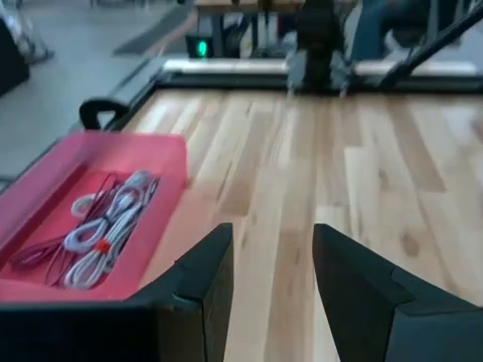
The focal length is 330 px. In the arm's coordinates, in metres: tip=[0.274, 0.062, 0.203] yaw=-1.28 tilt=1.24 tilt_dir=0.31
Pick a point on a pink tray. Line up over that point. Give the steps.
Pink tray: at (26, 217)
Going straight down, the gripper lands: below the picture
Offset right in the picture ≈ -0.310 m
Offset up in the picture ≈ 0.218 m
Picture right, in the arm's axes = (cos(yaw), sin(yaw)) = (cos(-1.28), sin(-1.28)) = (0.287, -0.958)
Picture up, in the arm's axes = (-sin(yaw), cos(yaw)) = (0.958, 0.287)
Move = offset right · picture right + offset up · picture up = -0.310 · (0.287, -0.958) + 0.218 · (0.958, 0.287) = (0.120, 0.360) m
Goal = tip + move = (0.274, 0.062) + (0.120, 0.360) = (0.394, 0.422) m
Length of the move = √(0.120² + 0.360²) = 0.379 m
Lined up before moving (within 0.02 m)? 0.379 ≥ 0.02, so no
